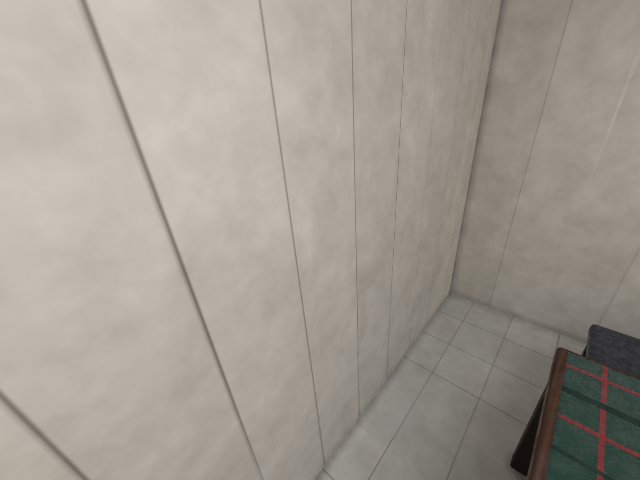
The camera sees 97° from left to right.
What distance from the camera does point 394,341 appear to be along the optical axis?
1726 mm

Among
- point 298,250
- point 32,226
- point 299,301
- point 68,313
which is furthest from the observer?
point 299,301

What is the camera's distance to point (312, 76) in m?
0.702

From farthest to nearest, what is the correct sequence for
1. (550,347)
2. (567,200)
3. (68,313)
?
(550,347)
(567,200)
(68,313)

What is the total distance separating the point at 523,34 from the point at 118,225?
6.731ft

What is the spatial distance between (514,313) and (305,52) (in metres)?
2.344

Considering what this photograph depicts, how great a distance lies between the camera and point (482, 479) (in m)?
1.330

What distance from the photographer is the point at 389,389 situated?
5.730 ft

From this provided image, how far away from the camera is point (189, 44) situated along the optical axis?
0.485 m

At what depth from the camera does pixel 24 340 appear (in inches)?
16.83

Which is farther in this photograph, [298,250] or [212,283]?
[298,250]

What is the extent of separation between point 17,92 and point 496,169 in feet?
7.059

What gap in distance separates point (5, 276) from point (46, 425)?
0.903 ft

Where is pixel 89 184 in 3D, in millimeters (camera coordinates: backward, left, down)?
(-435, 351, -85)

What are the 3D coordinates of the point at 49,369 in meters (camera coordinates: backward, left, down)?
(-0.461, 0.436, 0.209)

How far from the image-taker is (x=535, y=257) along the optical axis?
1.912 metres

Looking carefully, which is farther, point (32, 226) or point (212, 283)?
point (212, 283)

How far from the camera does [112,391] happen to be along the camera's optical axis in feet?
1.790

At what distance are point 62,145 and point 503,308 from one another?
2.617 m

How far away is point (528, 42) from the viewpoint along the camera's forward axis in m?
1.514

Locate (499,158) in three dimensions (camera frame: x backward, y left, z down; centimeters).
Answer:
(-181.7, -114.1, -51.8)

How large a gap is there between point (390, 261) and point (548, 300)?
4.641ft

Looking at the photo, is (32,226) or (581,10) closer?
(32,226)
